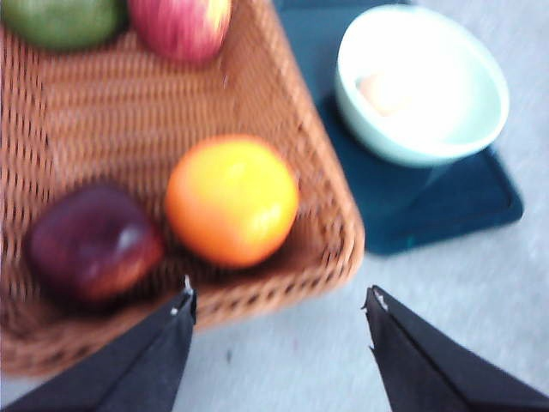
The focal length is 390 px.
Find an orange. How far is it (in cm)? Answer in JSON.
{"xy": [233, 195], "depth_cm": 21.0}
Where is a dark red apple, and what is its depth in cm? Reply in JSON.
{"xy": [94, 244], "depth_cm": 18.5}
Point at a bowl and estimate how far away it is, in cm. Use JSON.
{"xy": [433, 62], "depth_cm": 35.3}
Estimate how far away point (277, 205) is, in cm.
21.5
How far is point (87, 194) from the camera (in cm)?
19.2
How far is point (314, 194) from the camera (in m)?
0.245
